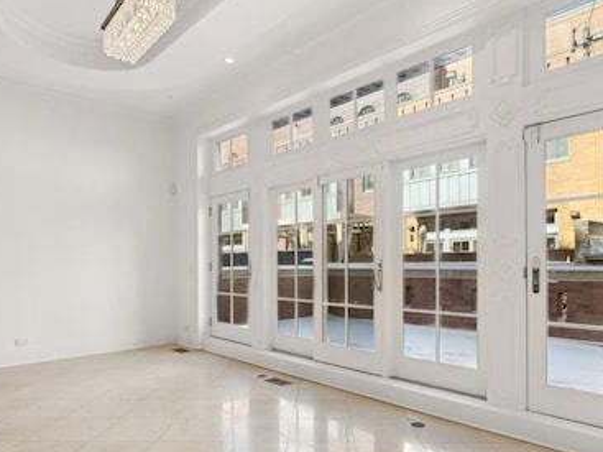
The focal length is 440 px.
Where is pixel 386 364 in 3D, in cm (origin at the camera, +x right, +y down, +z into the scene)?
(78, 126, 384)

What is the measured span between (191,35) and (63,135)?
9.10ft

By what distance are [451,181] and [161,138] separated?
15.4 feet

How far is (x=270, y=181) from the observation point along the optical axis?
5.25 meters

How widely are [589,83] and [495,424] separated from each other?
237 centimetres

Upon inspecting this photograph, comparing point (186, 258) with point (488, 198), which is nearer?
point (488, 198)

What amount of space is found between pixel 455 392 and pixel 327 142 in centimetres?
265

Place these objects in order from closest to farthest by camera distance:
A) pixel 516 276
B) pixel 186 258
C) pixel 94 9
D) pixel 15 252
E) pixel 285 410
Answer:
pixel 516 276
pixel 285 410
pixel 94 9
pixel 15 252
pixel 186 258

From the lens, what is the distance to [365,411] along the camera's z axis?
3.49 m

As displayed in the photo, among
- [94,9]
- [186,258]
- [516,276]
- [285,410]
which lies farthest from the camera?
[186,258]

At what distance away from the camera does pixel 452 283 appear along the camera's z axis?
351cm

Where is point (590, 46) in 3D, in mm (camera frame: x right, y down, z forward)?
(1853, -1128, 2862)

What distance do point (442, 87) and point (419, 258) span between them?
140 cm

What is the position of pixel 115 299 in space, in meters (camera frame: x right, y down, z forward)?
(-2.58, 1.06, 6.17)

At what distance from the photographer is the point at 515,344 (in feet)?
9.74

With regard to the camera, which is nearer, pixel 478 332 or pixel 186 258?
pixel 478 332

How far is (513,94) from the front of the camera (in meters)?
3.15

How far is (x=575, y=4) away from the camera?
2958 mm

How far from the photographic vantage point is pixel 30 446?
9.60 ft

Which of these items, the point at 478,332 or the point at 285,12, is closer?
the point at 478,332

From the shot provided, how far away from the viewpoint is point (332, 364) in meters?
4.36

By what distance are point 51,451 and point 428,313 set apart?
9.65 ft

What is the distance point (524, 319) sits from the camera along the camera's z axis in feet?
9.68
